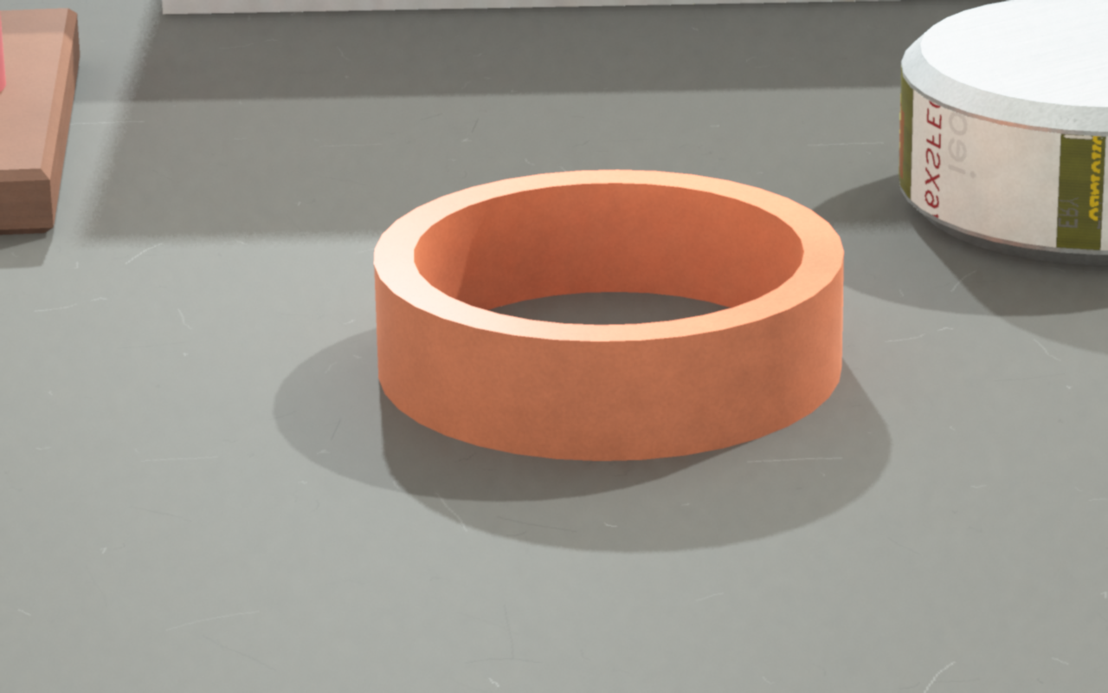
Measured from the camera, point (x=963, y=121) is 73.2 centimetres away.
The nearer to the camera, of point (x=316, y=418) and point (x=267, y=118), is point (x=316, y=418).
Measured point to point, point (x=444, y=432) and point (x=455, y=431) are 0.3 centimetres apart.
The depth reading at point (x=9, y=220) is 75.9 centimetres.
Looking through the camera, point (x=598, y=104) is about 83.6 centimetres away.
